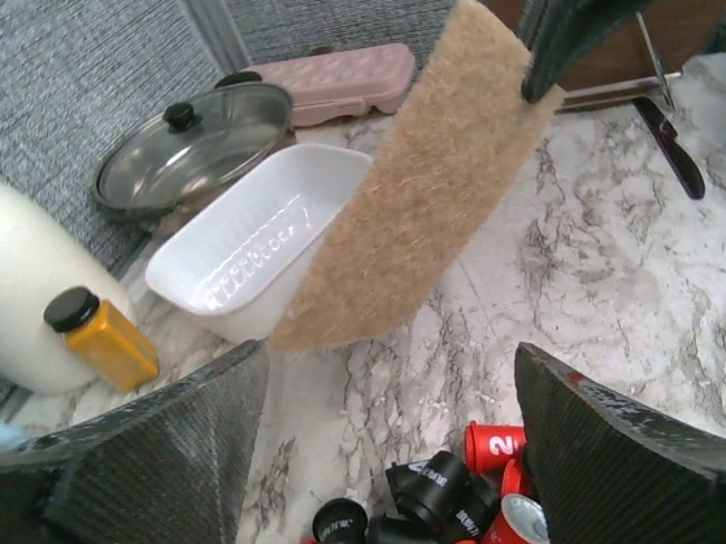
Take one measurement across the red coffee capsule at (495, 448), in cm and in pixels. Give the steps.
True span ≈ 2.7 cm
Edge pixels: (495, 426), (495, 469)
Apparent span = 469 − 426 = 43 px
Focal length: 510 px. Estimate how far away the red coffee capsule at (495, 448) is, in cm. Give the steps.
Distance from the camera = focal length × true span / apparent span = 510 × 2.7 / 43 = 32.0 cm
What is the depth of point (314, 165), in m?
0.57
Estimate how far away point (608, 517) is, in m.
0.08
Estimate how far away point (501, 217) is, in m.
0.52
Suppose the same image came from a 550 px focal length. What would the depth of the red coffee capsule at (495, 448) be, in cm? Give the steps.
Distance from the camera = focal length × true span / apparent span = 550 × 2.7 / 43 = 34.5 cm
